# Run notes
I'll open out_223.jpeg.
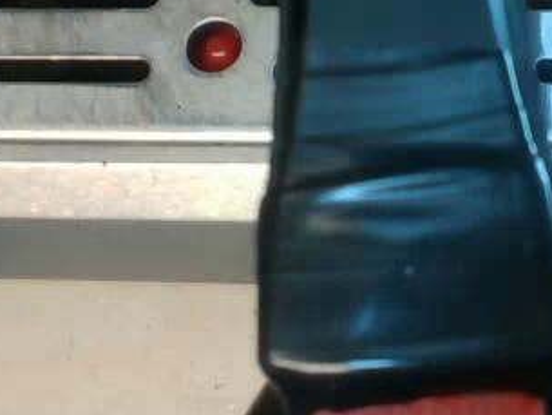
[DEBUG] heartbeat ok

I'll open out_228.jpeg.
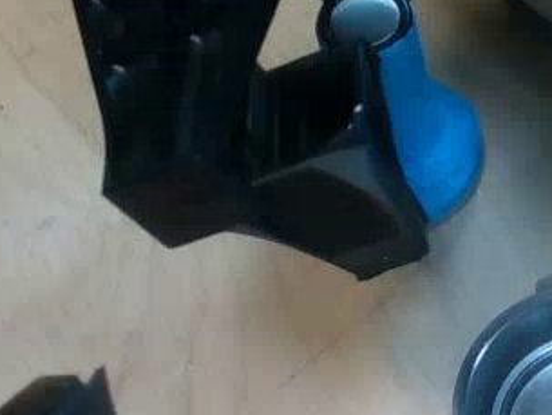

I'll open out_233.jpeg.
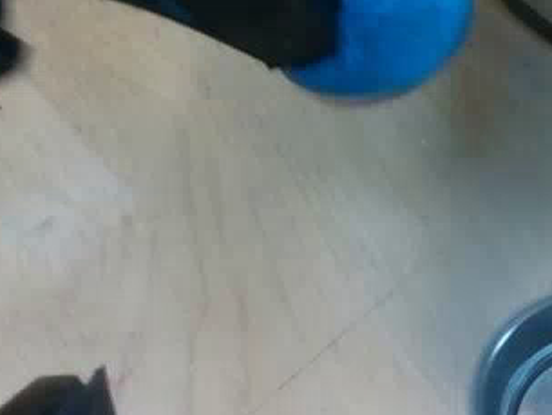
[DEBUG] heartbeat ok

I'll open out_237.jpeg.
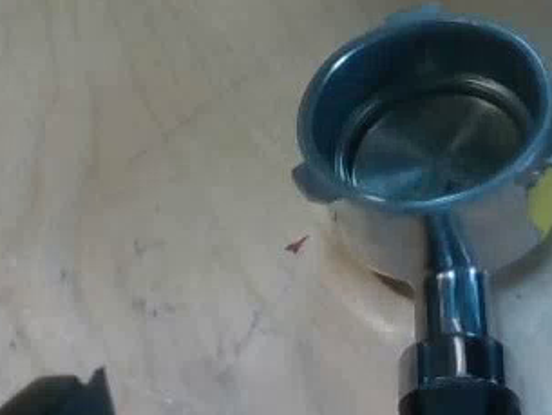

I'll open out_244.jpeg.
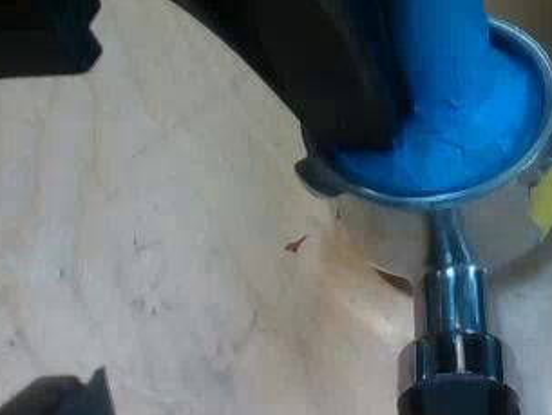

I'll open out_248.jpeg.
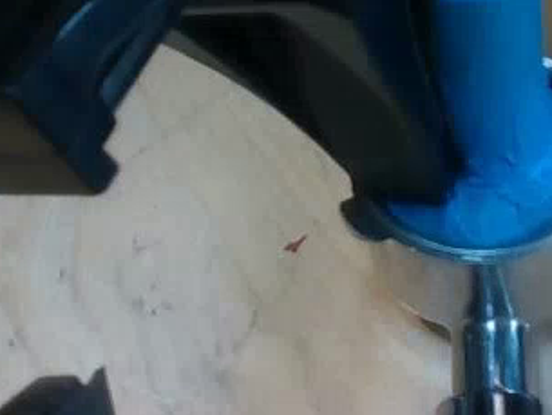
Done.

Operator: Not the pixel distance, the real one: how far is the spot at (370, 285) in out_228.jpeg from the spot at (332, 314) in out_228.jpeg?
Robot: 14 mm
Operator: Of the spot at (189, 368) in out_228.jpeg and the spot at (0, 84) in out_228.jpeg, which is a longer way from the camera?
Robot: the spot at (0, 84) in out_228.jpeg
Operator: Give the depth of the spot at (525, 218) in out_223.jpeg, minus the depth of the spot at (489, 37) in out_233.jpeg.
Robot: -261 mm
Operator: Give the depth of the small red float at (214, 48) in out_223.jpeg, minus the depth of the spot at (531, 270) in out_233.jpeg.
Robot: -91 mm
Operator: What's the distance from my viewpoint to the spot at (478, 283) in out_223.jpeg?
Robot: 87 mm
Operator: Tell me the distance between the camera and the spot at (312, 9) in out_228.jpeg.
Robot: 369 mm
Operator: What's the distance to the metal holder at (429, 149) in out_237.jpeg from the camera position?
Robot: 268 mm
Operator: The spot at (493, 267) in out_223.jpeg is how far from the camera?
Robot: 87 mm
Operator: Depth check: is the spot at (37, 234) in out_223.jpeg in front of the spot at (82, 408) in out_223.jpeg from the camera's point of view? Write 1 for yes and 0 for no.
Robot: 1
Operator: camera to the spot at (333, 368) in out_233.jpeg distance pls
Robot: 304 mm
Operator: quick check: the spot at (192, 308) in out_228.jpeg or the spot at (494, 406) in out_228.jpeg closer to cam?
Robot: the spot at (494, 406) in out_228.jpeg
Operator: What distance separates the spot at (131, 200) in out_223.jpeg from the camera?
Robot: 213 mm
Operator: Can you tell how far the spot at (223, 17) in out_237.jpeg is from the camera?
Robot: 327 mm
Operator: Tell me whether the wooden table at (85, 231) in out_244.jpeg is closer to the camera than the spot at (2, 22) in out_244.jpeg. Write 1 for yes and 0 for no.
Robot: 0
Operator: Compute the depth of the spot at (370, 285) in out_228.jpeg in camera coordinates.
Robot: 314 mm
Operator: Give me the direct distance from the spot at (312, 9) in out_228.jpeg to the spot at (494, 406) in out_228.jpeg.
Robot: 161 mm
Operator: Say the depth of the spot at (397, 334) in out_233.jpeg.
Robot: 305 mm
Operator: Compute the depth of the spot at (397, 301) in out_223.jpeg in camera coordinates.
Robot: 87 mm
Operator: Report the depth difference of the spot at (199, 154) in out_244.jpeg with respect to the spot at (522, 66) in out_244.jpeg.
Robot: 59 mm
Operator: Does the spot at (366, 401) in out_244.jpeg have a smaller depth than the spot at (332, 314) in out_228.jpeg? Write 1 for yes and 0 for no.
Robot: 1
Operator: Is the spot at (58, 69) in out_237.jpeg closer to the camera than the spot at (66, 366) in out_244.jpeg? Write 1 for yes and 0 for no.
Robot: 0
